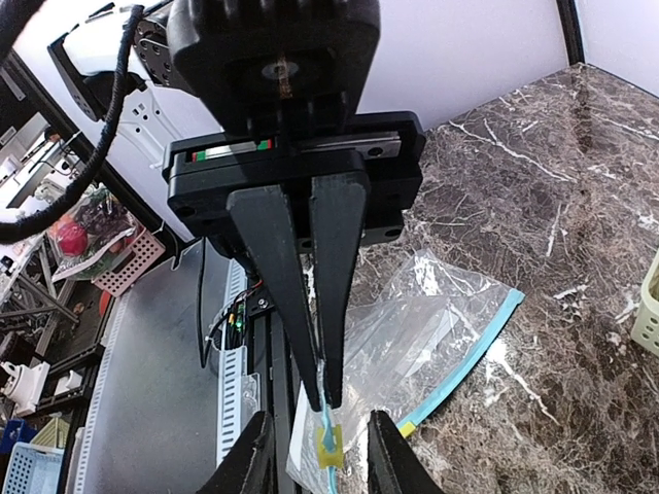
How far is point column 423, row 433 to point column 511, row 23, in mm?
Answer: 720 millimetres
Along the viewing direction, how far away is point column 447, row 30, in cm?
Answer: 53.8 centimetres
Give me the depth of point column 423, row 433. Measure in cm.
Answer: 29.0 centimetres
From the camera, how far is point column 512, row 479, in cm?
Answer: 22.1 centimetres
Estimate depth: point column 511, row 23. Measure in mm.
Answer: 529 millimetres
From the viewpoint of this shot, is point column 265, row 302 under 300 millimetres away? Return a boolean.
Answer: False
